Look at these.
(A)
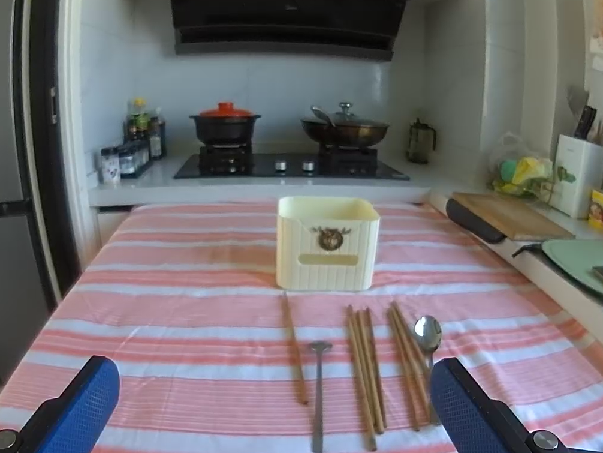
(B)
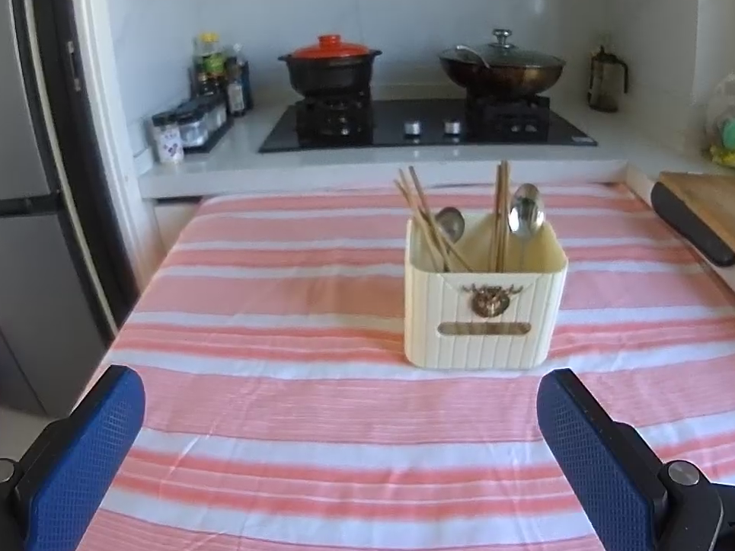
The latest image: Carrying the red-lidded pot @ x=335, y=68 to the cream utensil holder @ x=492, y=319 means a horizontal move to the right in the frame.
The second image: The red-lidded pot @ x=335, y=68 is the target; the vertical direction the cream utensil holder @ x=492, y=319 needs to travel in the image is up.
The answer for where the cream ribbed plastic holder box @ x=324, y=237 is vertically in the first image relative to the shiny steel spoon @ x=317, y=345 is up.
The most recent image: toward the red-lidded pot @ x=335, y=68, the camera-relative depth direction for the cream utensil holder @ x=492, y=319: farther
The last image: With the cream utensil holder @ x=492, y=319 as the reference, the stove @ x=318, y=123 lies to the left in the picture.
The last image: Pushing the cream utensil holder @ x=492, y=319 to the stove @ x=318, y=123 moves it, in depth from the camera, farther
